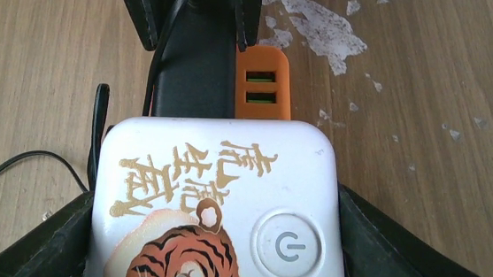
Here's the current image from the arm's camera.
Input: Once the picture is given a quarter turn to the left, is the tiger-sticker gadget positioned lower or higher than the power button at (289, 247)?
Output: lower
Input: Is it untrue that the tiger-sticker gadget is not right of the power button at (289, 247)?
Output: no
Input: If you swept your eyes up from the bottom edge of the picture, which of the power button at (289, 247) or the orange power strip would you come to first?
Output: the power button
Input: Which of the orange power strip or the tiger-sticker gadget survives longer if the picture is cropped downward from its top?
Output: the tiger-sticker gadget
